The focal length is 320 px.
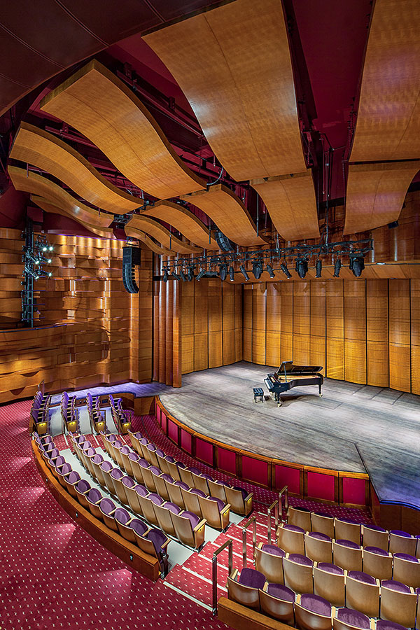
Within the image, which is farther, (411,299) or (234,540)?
(411,299)

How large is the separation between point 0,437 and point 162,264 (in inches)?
231

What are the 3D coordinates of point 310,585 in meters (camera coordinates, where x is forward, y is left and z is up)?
(2.70, -0.84, -2.27)

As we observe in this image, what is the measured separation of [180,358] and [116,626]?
679cm

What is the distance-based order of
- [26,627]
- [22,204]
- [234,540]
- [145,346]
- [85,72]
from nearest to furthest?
[26,627] → [85,72] → [234,540] → [22,204] → [145,346]

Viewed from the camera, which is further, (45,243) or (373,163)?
(45,243)

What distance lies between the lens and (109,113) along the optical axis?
3.37 m

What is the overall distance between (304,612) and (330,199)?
7.30 meters

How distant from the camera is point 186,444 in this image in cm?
641

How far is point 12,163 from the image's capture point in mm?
5254

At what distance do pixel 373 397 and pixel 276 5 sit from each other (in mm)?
7955

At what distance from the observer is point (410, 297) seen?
7996 mm

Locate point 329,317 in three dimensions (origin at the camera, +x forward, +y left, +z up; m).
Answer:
(9.88, -3.67, -0.08)

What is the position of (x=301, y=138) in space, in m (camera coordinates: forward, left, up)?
(3.45, -0.98, 1.90)

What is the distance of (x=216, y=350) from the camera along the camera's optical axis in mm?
11602

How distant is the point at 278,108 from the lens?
305 centimetres

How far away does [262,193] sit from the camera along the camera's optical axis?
5086mm

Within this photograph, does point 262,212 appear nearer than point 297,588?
No

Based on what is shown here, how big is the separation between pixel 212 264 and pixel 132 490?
628cm

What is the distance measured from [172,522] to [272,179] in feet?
14.6

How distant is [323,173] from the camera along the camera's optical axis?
611 centimetres

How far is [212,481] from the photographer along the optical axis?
14.3 ft

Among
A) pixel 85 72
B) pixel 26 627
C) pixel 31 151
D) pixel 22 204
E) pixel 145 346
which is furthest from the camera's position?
pixel 145 346
